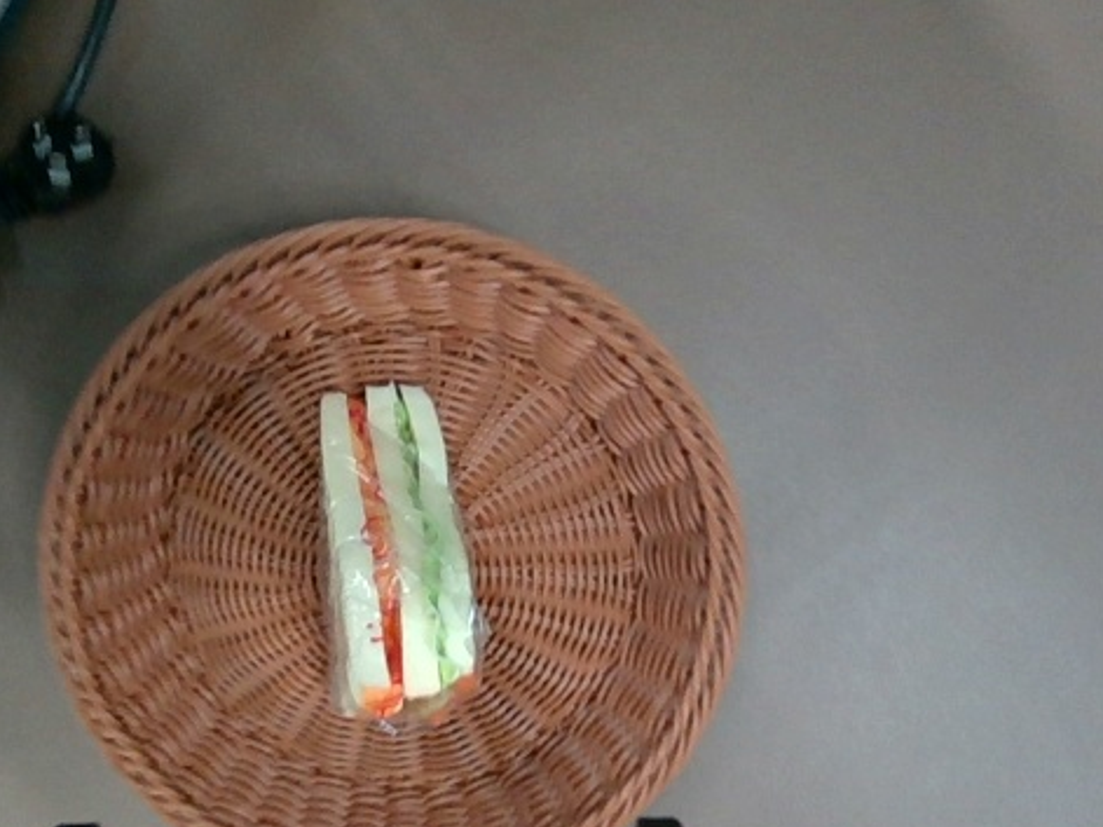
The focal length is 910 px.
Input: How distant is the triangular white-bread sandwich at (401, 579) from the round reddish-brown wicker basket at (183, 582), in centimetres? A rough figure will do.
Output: Roughly 14 cm in a straight line.
